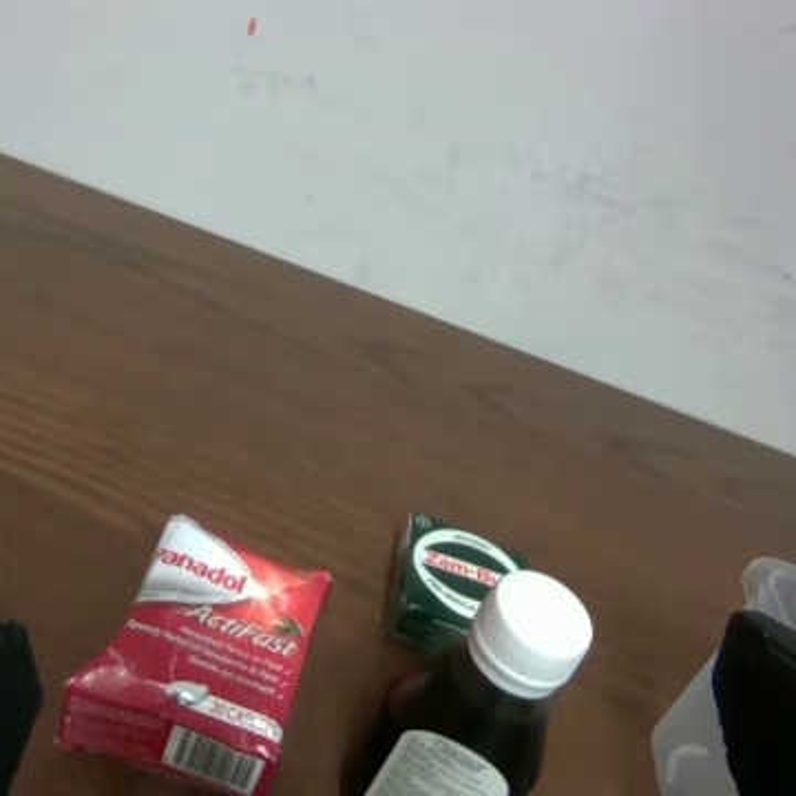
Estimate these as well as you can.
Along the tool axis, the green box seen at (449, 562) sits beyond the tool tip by 7.7 in.
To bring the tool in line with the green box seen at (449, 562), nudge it right.
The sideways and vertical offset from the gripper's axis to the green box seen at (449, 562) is 1.7 in to the right and 5.6 in down.
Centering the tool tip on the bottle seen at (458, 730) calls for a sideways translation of 1.2 in to the right.
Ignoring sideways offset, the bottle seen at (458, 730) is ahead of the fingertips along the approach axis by 2.8 in.
